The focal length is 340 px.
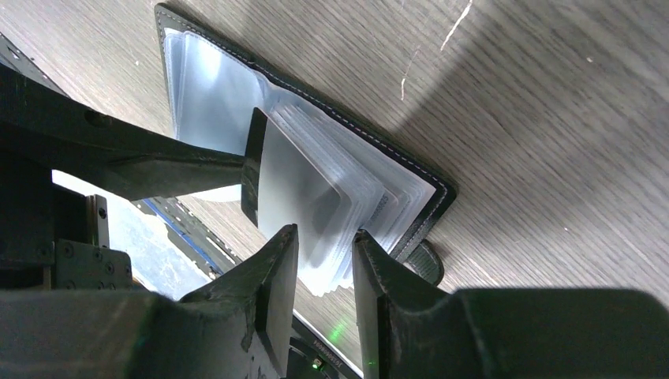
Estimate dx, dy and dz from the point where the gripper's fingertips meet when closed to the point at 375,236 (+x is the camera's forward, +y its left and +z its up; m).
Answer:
(0.003, -0.023, -0.001)

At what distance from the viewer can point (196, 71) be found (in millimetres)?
164

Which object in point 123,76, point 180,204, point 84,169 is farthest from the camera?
point 180,204

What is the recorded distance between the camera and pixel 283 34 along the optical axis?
129 millimetres

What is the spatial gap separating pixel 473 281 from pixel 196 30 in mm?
168

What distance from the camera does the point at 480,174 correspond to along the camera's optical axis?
0.12 m

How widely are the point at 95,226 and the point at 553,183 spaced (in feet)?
0.65

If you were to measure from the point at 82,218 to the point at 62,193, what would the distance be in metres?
0.01

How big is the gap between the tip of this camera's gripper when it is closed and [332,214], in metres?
0.02

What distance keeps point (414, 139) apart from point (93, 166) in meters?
0.13

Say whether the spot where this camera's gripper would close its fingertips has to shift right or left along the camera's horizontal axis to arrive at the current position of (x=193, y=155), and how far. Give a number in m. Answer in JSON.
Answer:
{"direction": "left", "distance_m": 0.060}

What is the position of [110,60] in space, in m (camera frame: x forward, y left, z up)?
(0.221, 0.143, 0.087)

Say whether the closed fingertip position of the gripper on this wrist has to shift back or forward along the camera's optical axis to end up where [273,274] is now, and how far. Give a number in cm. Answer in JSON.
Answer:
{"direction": "back", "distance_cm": 5.7}

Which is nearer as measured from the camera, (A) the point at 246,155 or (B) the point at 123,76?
(A) the point at 246,155

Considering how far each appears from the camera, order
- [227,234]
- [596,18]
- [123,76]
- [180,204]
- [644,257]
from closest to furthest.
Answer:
1. [596,18]
2. [644,257]
3. [123,76]
4. [227,234]
5. [180,204]

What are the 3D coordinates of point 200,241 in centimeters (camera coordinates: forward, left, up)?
(34.0, 12.9, -4.7)

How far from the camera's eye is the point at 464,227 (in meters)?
0.14

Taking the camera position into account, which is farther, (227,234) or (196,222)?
(196,222)

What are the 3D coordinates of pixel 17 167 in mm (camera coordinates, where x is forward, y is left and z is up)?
(121, 112, 9)

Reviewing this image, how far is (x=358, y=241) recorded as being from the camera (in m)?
0.12

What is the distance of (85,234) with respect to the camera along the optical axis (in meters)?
0.17

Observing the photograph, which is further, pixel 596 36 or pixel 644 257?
pixel 644 257

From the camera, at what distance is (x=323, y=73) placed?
129mm

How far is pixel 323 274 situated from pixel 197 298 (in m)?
0.10

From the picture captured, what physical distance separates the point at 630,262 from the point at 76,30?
314 millimetres

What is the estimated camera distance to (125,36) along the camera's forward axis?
0.19m

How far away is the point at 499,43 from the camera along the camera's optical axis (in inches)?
3.56
